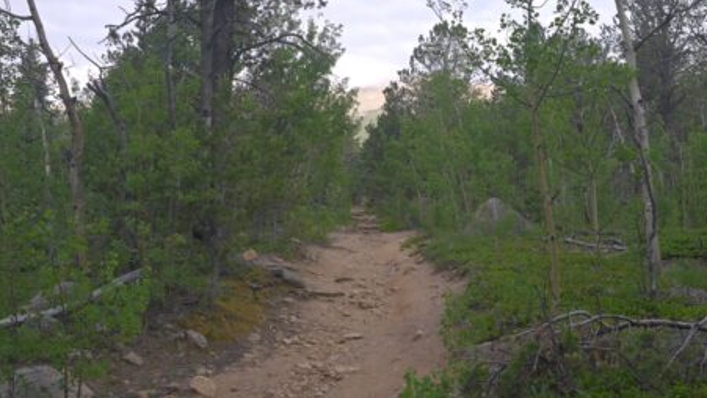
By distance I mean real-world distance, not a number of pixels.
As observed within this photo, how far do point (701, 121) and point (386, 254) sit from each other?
16.2 meters

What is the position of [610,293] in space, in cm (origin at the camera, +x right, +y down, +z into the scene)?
(384, 142, 900)

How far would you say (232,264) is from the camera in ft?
35.2

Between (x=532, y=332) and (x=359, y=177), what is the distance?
1294 inches

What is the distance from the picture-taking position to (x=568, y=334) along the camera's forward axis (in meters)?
5.91

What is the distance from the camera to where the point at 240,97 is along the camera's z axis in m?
11.5

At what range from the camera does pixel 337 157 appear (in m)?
23.1

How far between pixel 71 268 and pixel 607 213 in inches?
418

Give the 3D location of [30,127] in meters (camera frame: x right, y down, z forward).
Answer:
(-7.15, -1.57, 14.55)

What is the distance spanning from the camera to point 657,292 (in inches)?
344

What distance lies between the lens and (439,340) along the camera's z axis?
9112 millimetres

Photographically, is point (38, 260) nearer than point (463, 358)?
Yes

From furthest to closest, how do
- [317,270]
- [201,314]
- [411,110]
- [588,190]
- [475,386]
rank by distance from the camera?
[411,110]
[317,270]
[588,190]
[201,314]
[475,386]

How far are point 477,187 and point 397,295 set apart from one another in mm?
7736

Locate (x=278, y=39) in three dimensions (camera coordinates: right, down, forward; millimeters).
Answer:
(-1498, -3219, 12891)

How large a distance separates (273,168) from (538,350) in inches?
256

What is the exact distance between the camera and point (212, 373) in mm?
8421

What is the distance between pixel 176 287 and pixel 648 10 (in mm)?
19093

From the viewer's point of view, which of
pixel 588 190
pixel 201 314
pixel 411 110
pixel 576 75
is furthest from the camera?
pixel 411 110

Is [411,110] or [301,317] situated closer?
[301,317]

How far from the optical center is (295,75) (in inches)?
681

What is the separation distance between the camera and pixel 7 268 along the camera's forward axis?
701 cm

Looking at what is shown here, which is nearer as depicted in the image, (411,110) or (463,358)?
(463,358)
